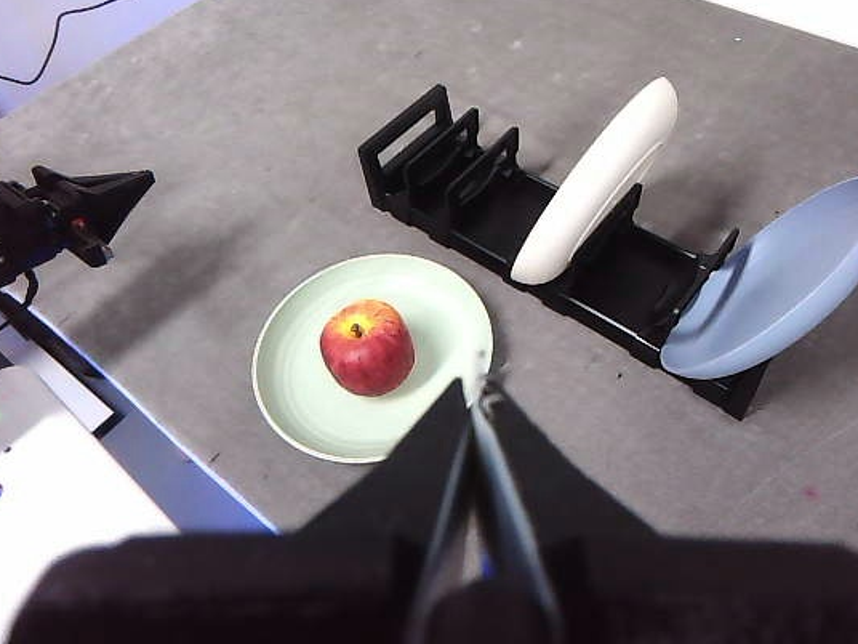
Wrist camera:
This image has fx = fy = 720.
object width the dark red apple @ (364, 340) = 6.6 cm
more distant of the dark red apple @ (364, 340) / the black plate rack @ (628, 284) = the black plate rack
